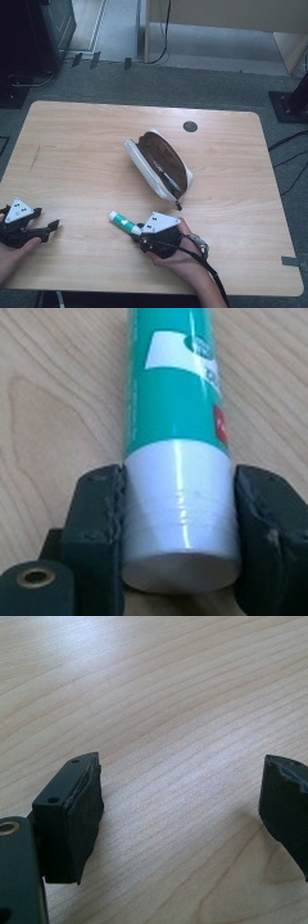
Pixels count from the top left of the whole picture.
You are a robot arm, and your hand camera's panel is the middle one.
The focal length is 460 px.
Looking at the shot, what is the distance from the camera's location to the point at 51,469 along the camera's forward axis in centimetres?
12.4

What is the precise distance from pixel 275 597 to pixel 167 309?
3.06 inches

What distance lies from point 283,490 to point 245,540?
0.039 ft

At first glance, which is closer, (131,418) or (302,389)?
(131,418)

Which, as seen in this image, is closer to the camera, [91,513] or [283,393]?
[91,513]

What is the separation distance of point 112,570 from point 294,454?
0.248 feet

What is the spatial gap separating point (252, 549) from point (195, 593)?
0.03 meters

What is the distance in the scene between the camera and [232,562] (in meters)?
0.08

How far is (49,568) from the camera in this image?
0.224ft

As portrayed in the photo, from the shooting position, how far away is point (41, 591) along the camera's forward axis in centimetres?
6.4

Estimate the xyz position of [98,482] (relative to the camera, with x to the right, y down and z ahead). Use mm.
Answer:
(-11, 4, 88)

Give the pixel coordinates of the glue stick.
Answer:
(178, 423)

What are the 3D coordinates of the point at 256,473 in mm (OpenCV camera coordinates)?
(20, 2, 92)

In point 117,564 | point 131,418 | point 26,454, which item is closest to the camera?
point 117,564

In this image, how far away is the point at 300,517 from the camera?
0.252 ft

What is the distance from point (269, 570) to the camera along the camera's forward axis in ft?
0.25

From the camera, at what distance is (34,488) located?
0.395 feet

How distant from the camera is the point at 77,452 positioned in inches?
5.00
